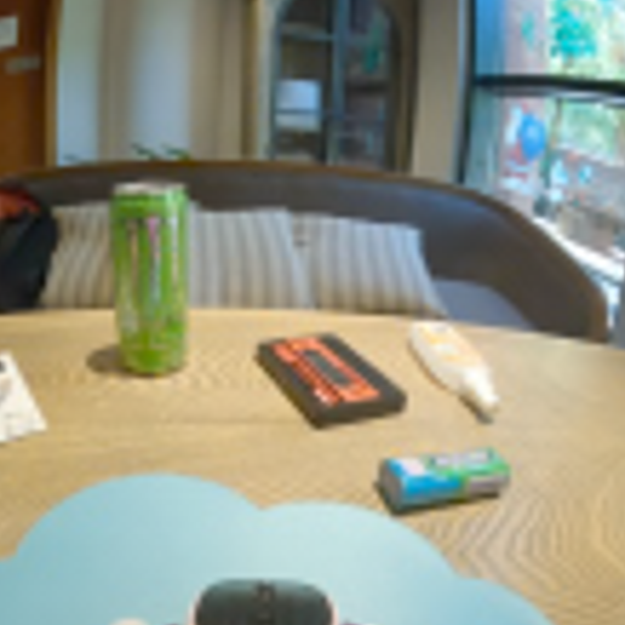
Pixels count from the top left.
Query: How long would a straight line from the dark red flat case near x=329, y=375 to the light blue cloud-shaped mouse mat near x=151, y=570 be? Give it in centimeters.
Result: Roughly 22.0 cm in a straight line.
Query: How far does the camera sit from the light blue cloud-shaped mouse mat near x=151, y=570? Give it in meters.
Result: About 0.209 m.
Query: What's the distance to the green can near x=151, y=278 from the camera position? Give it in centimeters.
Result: That's 37.0 cm.
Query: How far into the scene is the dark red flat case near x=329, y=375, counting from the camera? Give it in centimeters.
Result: I'd say 39.6 cm.
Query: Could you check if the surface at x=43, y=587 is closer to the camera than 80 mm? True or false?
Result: false
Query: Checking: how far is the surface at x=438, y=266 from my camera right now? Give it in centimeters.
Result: Maybe 151.9 cm.
